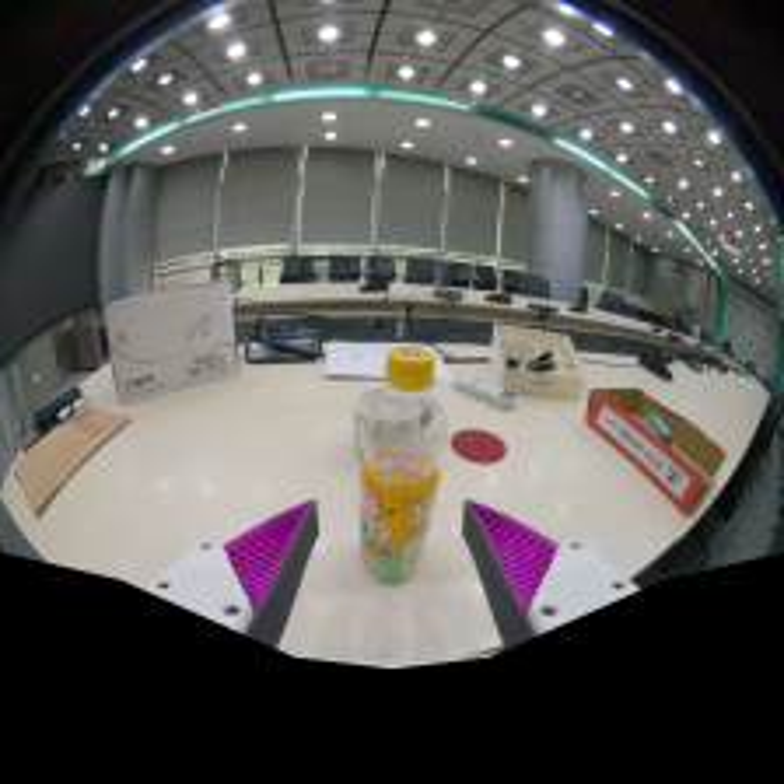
To pick up the yellow-capped bottle at pixel (404, 435), how wide is it across? (Unit: cm) -> 4.7 centimeters
Now find how far the white cardboard box at pixel (173, 337) is from the red disc at pixel (470, 446). (Unit: cm) -> 62.4 centimeters
I need to know which of the yellow-capped bottle at pixel (404, 435) and the white cardboard box at pixel (173, 337) is farther from the camera. -> The white cardboard box
